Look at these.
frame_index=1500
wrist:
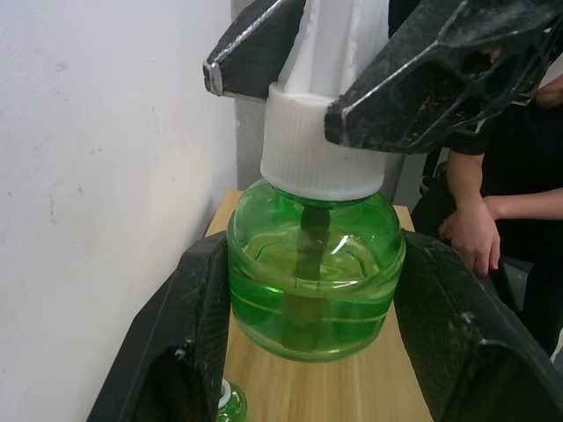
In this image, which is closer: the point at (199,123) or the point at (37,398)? The point at (37,398)
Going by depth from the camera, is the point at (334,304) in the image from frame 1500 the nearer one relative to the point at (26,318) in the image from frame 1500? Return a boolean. True
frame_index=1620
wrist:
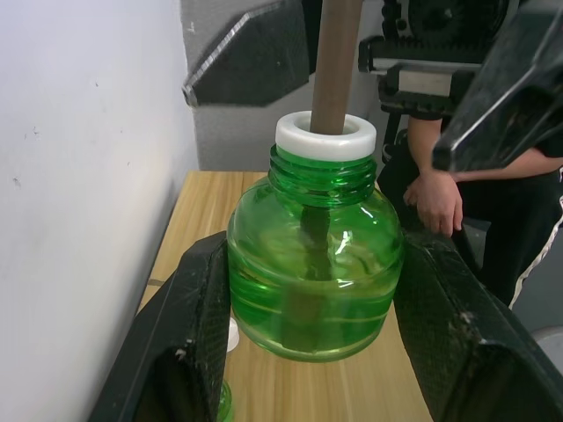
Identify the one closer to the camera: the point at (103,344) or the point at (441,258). The point at (441,258)
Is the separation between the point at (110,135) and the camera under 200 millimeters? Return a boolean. False
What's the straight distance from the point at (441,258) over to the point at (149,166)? 425 millimeters
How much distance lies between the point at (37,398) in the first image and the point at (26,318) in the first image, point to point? 54 millimeters
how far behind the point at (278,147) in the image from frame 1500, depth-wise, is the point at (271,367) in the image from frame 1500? 240 millimeters
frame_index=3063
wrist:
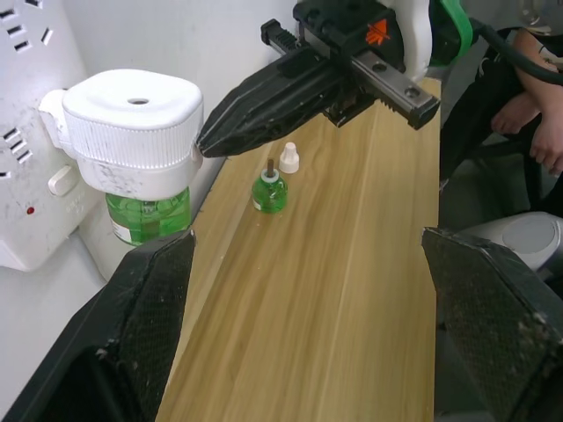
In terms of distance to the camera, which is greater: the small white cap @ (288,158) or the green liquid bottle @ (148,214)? The small white cap
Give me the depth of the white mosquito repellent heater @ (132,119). 129 millimeters
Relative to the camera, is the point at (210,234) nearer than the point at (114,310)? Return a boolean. False
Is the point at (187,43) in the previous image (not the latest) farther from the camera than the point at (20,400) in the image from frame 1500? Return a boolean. True
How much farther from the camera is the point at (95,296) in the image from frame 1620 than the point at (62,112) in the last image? 153 millimeters
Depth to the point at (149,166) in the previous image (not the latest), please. 440 millimeters
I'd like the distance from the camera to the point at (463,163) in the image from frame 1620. 73 millimeters
